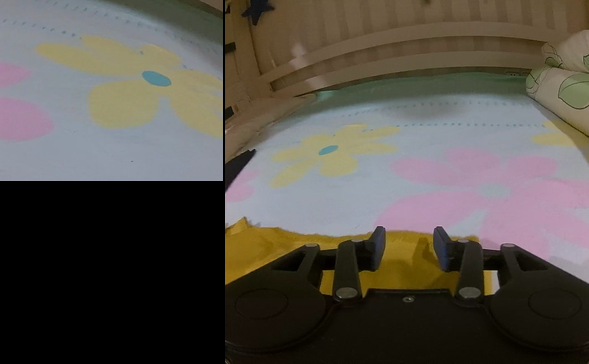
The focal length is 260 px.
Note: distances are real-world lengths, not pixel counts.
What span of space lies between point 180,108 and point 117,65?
0.107 metres

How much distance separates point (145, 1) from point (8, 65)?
0.529m

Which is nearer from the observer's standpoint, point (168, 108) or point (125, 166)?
point (125, 166)

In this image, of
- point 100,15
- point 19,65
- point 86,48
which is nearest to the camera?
point 19,65

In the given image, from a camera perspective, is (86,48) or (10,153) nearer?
(10,153)

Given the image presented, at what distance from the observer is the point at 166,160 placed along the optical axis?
0.251m

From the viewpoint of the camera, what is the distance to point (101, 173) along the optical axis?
214mm

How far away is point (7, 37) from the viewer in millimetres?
355

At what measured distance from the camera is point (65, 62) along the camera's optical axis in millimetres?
340

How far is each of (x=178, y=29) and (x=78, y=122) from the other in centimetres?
45.9

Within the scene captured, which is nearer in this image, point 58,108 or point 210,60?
point 58,108

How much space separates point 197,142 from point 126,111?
9.1 centimetres

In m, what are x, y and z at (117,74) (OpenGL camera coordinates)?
(0.008, 0.022, -0.355)

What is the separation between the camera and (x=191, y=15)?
786 millimetres

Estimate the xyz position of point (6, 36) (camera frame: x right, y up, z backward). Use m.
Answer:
(-0.151, 0.085, -0.355)

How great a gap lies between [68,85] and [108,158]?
0.354 ft

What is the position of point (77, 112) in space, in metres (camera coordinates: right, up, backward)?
(-0.035, -0.022, -0.268)

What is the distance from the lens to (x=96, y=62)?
36.5 cm

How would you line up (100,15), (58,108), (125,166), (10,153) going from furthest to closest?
1. (100,15)
2. (58,108)
3. (125,166)
4. (10,153)

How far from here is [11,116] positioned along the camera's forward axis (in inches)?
9.26

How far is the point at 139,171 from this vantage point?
0.751 ft

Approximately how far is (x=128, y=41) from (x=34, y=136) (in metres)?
0.284

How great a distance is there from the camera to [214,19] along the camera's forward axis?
0.863 m
